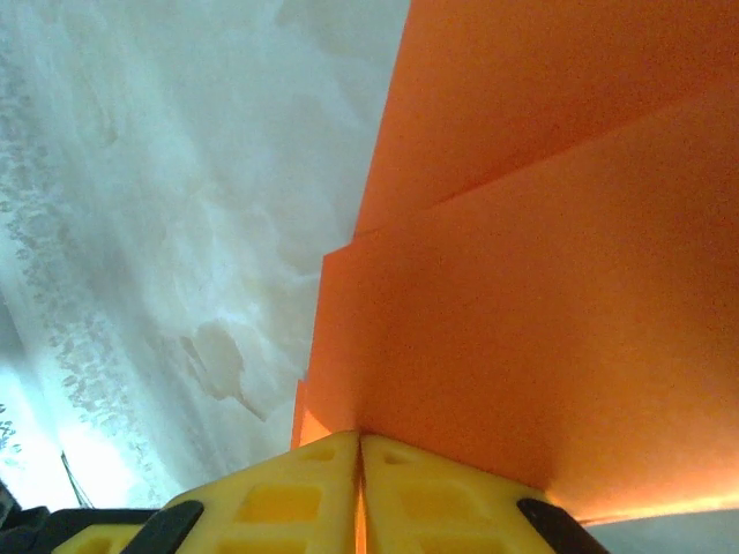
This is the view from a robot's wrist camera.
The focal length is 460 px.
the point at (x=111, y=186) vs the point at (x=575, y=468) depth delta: 0.093 m
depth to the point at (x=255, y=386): 0.122 m
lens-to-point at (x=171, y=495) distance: 0.233 m
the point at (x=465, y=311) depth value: 0.065 m
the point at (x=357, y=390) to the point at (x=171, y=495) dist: 0.200 m
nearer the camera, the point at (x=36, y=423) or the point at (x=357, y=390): The point at (x=357, y=390)
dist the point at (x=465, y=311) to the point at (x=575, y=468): 0.025 m
